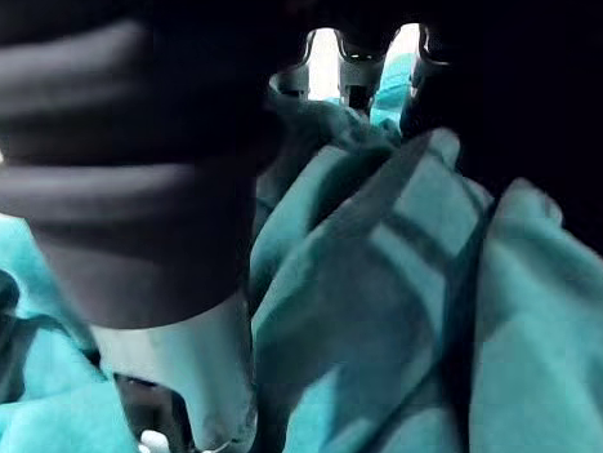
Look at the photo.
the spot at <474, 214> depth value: 4 inches.
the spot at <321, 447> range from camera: 3 inches.
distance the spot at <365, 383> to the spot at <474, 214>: 2 inches.
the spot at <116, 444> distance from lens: 3 inches.
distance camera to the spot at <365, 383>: 3 inches.
